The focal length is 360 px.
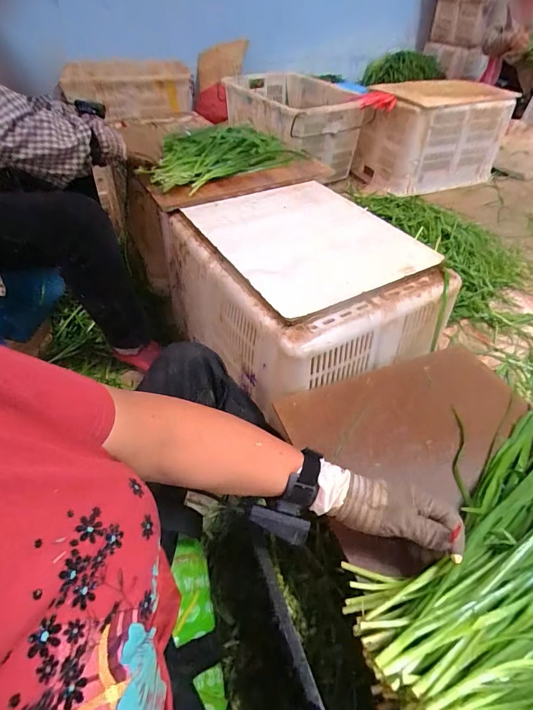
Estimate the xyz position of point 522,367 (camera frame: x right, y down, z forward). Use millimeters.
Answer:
(706, 34, 1005)

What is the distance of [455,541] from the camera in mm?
358

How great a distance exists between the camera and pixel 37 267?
2.758 feet

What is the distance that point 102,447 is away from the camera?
0.297 meters

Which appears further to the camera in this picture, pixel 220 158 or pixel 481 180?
pixel 481 180

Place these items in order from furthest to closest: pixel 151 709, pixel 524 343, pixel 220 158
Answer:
1. pixel 524 343
2. pixel 220 158
3. pixel 151 709

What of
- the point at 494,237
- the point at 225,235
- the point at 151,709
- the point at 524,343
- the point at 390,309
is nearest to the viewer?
the point at 151,709

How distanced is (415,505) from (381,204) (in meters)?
1.293

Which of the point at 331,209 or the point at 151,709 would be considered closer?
the point at 151,709

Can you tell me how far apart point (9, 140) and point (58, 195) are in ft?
0.388

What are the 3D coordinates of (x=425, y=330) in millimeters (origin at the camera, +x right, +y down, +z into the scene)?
(297, -46, 679)

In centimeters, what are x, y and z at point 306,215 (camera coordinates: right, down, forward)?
(8.9, -30.7, 80.1)

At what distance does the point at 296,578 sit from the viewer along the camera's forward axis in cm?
51.7

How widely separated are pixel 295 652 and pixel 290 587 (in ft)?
0.460

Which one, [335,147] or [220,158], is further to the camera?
[335,147]

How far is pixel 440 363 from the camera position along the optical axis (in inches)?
24.74

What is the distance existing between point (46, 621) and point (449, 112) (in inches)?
84.00

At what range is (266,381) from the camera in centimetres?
66.1

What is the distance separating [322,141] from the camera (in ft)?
5.572

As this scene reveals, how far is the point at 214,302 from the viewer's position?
717mm

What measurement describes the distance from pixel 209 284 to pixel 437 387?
17.98 inches

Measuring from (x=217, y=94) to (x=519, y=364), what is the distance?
85.39 inches

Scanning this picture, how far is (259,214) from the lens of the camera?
32.21 inches
